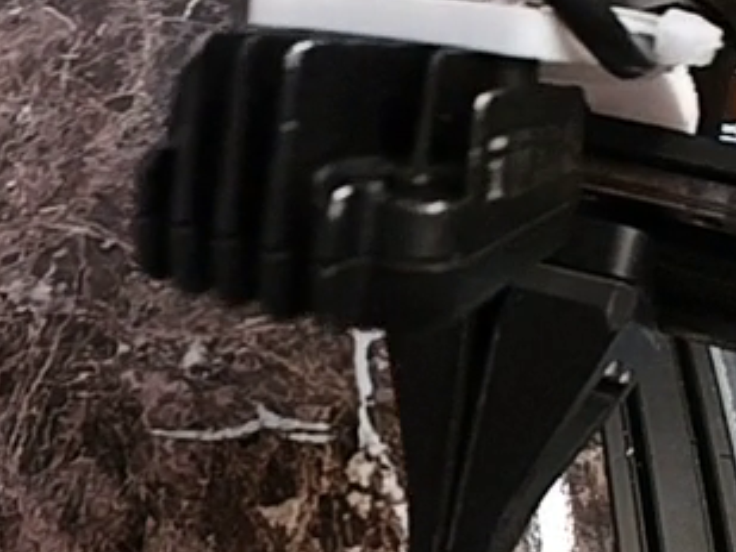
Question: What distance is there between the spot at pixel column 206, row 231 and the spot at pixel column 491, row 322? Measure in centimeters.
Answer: 8 centimeters

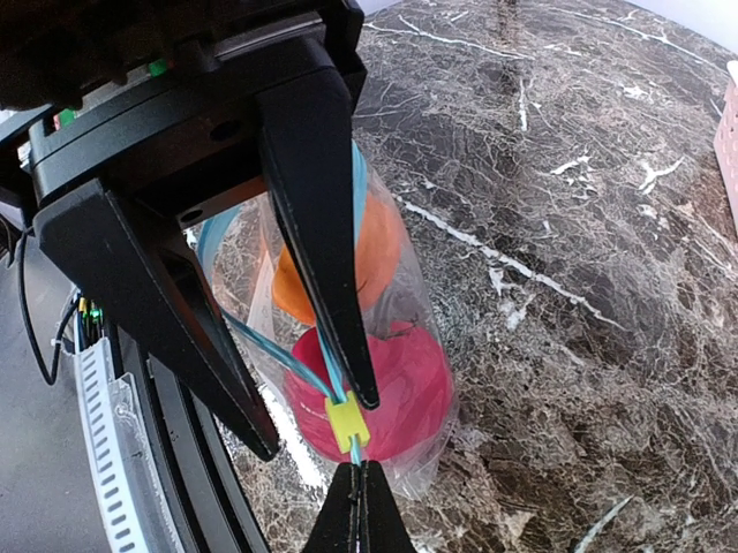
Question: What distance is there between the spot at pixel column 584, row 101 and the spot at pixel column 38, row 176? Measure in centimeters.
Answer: 39 centimeters

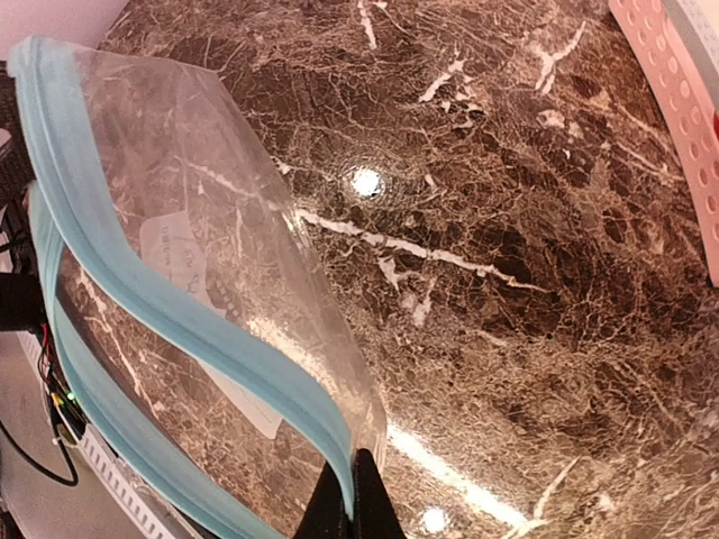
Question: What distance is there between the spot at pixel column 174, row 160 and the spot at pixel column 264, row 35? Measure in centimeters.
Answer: 12 centimeters

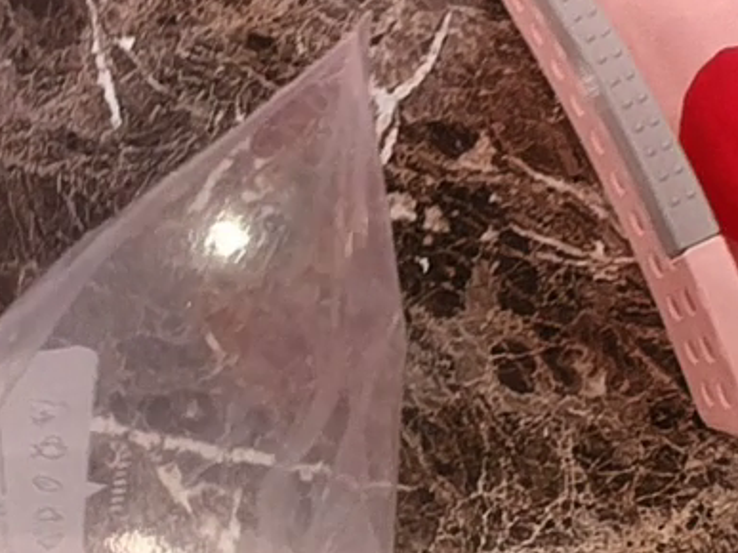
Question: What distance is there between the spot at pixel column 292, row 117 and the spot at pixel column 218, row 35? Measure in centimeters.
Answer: 5 centimeters

